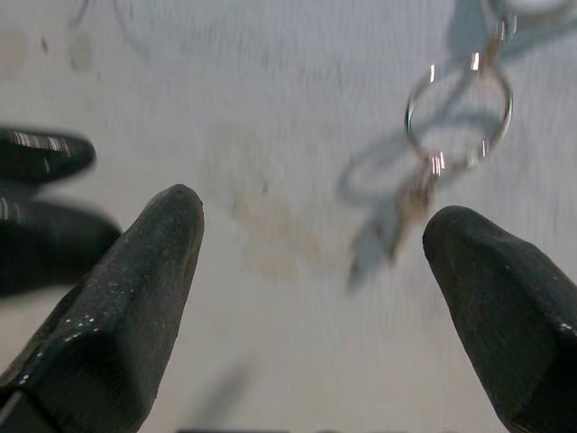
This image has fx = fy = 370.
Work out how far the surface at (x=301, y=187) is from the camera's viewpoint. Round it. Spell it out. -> seven inches
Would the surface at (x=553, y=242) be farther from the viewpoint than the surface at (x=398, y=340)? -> no
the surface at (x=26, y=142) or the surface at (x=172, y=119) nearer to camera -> the surface at (x=26, y=142)
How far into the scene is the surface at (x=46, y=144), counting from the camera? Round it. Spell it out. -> five inches
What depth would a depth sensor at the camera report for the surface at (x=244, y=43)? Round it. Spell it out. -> seven inches
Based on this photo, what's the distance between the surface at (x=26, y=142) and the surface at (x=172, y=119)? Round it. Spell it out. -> three inches
